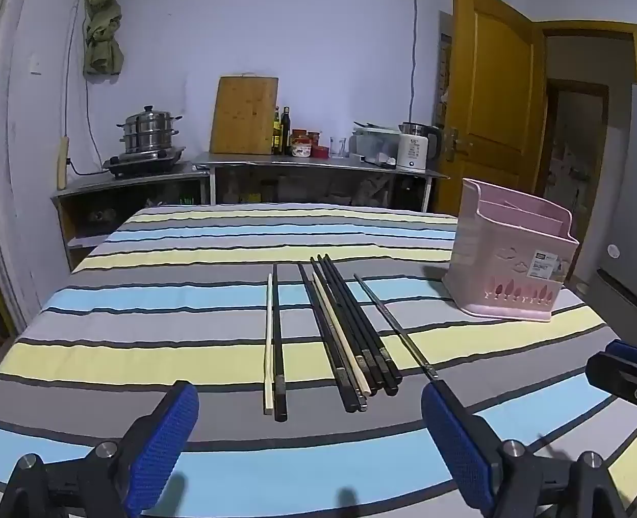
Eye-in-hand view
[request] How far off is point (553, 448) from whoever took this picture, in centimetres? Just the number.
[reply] 15.0
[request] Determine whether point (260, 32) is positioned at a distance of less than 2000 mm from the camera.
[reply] Yes.
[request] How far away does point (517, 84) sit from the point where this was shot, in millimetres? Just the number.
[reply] 1402
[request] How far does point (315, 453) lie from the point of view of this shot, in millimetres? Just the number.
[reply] 162
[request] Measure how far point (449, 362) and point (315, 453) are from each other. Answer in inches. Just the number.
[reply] 5.7
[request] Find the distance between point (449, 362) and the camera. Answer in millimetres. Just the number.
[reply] 243
